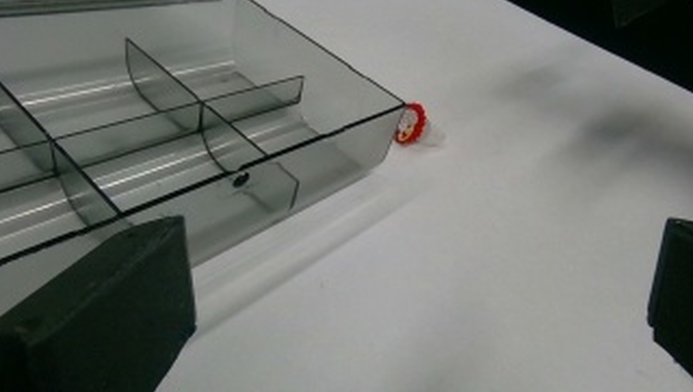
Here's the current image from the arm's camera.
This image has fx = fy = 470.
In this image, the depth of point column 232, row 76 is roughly 27 cm.
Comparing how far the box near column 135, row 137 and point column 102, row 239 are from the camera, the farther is the box near column 135, row 137.
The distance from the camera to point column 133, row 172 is 20 cm.
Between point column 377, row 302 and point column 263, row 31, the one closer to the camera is point column 377, row 302.
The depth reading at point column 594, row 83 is 44 cm.
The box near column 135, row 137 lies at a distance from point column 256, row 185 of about 7 cm.
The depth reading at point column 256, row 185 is 16 cm.
